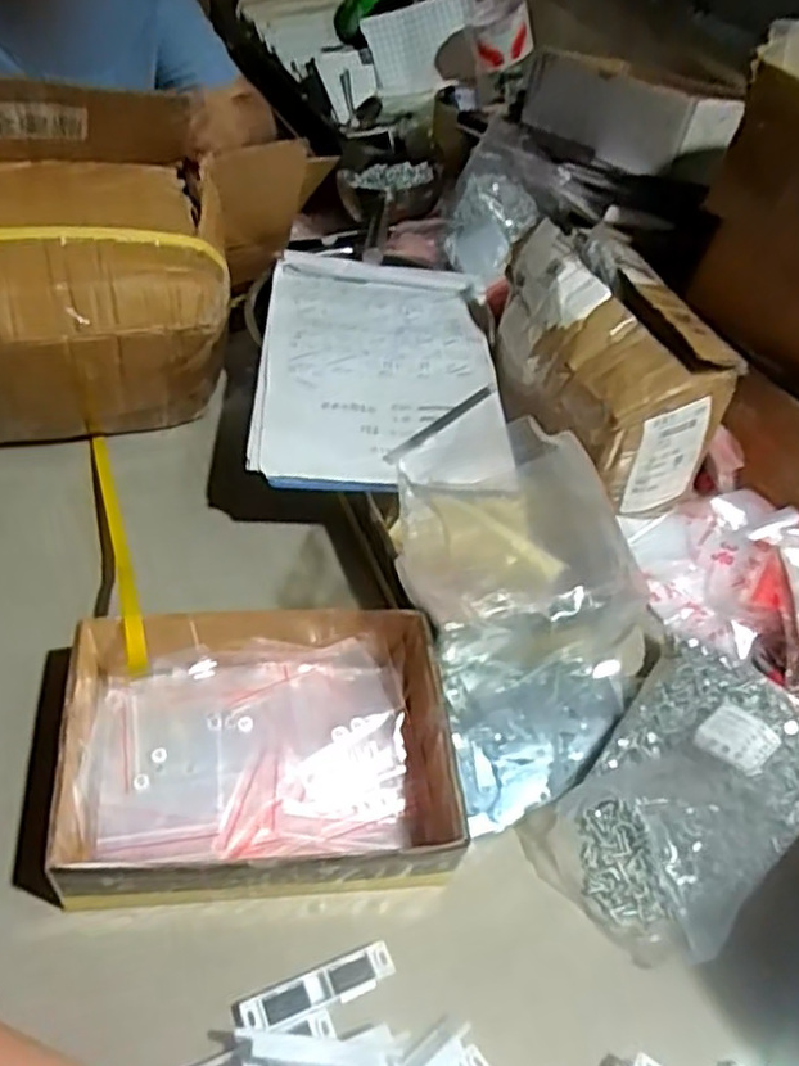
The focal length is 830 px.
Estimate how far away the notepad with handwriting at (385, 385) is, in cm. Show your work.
Endpoints: (256, 379), (496, 377)
Physical size ≈ 22.3 cm
Size in the image = √((496 - 256)² + (379 - 377)²) = 240 px
Distance from the camera = focal length × physical size / size in the image = 830 × 22.3 / 240 = 77.1 cm
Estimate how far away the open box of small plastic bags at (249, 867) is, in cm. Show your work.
Endpoints: (56, 761), (454, 761)
Physical size ≈ 27.0 cm
Size in the image = 454 - 56 = 398 px
Distance from the camera = focal length × physical size / size in the image = 830 × 27.0 / 398 = 56.3 cm
